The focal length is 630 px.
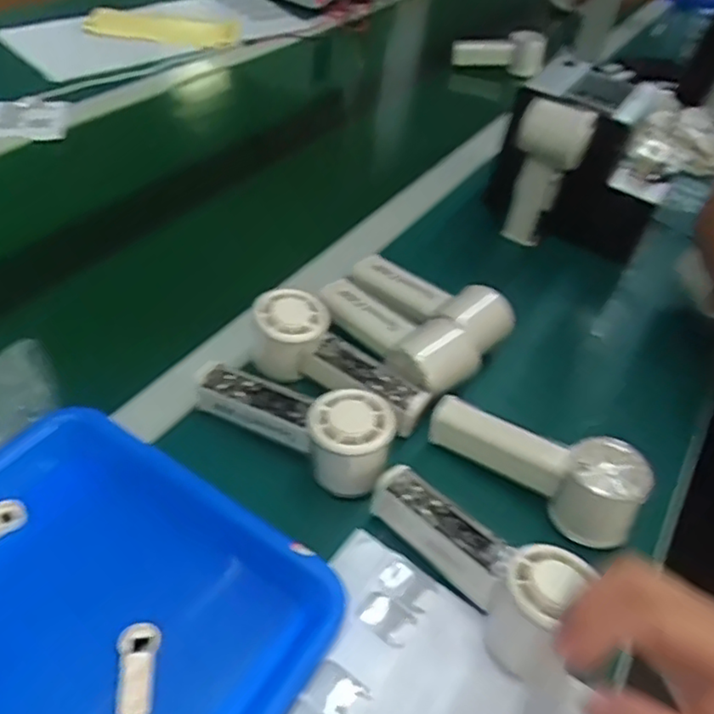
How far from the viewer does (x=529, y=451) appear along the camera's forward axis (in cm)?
45.1

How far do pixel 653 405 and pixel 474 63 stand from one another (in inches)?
28.70

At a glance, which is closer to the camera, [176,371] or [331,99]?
[176,371]

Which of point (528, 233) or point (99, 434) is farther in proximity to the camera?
point (528, 233)

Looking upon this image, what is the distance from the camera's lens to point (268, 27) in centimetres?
111.1

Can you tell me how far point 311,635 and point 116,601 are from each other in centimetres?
12.7

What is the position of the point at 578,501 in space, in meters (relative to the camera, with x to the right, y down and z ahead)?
(0.148, 0.097, 0.420)

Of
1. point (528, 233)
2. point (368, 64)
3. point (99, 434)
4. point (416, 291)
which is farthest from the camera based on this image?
point (368, 64)

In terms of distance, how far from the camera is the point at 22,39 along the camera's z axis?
930 millimetres

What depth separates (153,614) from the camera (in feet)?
1.30

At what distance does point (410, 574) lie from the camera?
16.27 inches

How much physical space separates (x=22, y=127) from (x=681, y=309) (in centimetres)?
77.9

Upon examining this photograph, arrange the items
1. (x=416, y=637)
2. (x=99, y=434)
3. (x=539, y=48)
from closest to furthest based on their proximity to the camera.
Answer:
(x=416, y=637) < (x=99, y=434) < (x=539, y=48)

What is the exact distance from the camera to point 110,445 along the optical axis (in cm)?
43.4

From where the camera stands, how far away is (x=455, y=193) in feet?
2.26

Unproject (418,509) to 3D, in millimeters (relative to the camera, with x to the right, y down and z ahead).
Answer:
(41, 100, 412)

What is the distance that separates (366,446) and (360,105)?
49.10 inches

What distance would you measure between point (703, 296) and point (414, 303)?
288mm

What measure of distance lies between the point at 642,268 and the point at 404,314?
335mm

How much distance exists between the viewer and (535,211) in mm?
677

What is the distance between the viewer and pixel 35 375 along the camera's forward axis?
440 mm

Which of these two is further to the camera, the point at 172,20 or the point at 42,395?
the point at 172,20

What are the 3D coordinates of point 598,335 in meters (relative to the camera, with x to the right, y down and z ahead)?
(0.243, -0.022, 0.628)
